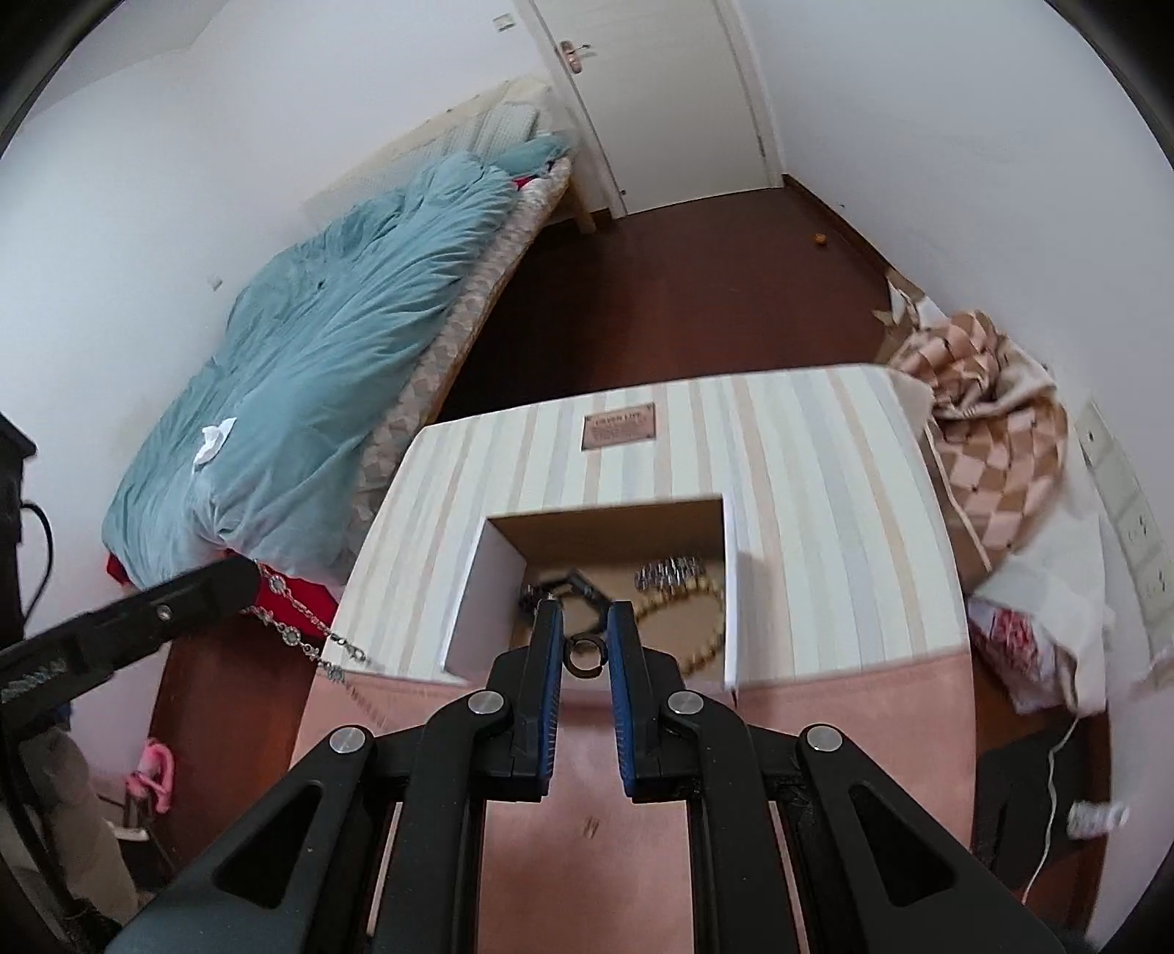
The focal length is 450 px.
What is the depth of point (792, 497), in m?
0.327
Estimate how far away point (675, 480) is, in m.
0.378
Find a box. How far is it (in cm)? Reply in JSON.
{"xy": [605, 544], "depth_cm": 33.2}
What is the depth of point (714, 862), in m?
0.044
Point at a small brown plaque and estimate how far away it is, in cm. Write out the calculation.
Pixel: (625, 425)
Edge pixels: (583, 433), (654, 420)
Size in the image = √((654 - 583)² + (433 - 420)²) = 72 px
Actual size ≈ 7.2 cm
Depth = focal length · actual size / size in the image = 450 · 7.2 / 72 = 45.0 cm
